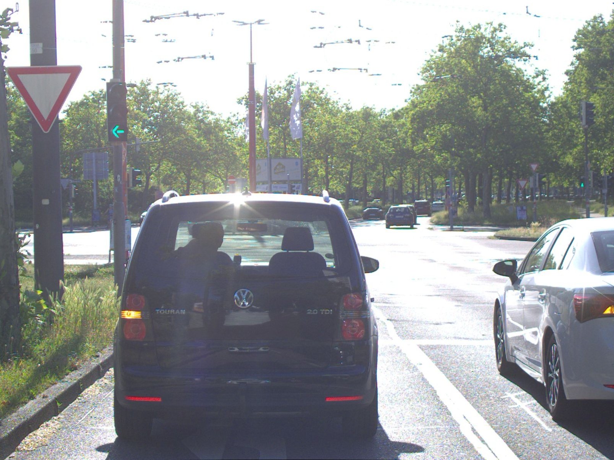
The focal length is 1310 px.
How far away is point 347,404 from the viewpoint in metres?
8.01

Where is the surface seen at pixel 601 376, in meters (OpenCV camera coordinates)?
(1.93, 0.95, 8.64)

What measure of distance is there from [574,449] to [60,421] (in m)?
3.55

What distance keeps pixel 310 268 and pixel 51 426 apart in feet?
7.45

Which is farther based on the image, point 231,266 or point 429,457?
point 231,266

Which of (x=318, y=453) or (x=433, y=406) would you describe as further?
(x=433, y=406)

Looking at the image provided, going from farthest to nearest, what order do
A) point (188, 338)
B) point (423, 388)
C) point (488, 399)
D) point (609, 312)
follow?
point (423, 388) → point (488, 399) → point (609, 312) → point (188, 338)

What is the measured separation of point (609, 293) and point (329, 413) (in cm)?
208

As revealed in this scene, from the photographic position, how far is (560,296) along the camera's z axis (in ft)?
31.2

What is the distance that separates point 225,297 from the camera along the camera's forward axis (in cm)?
804

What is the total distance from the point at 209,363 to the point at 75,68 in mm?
7228

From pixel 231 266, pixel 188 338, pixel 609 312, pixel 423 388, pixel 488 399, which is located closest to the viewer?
pixel 188 338

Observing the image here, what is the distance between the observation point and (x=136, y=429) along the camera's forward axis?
8142 mm

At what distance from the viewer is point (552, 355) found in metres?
9.80

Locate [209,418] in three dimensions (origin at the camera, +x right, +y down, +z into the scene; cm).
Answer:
(-61, 117, 821)

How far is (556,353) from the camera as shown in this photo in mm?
9732

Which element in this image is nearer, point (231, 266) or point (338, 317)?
point (338, 317)

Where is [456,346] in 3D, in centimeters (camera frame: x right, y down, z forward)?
(165, 128, 1456)

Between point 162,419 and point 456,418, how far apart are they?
233cm

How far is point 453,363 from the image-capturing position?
43.0ft

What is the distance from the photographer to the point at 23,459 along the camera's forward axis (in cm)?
798

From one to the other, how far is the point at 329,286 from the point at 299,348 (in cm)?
42

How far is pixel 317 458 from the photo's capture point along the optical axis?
26.5 feet
